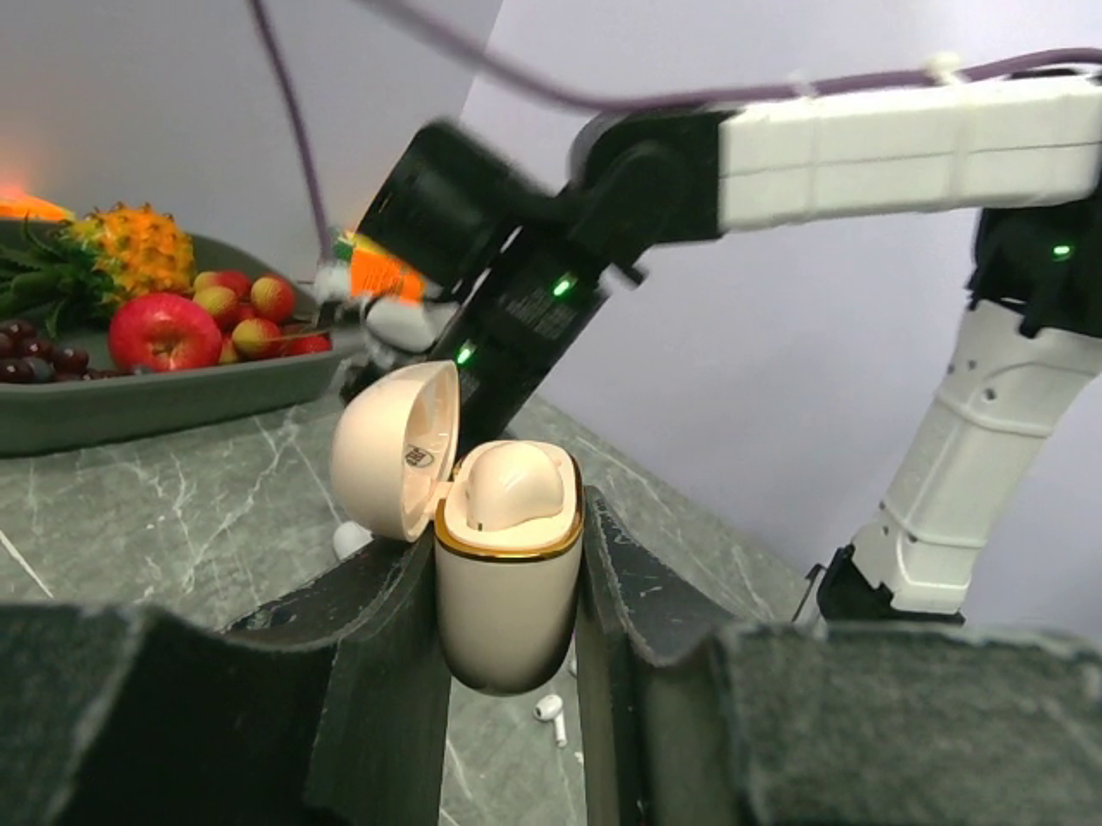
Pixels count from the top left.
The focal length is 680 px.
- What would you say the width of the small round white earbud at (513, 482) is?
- 0.014 metres.
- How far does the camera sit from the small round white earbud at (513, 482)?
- 0.098 metres.
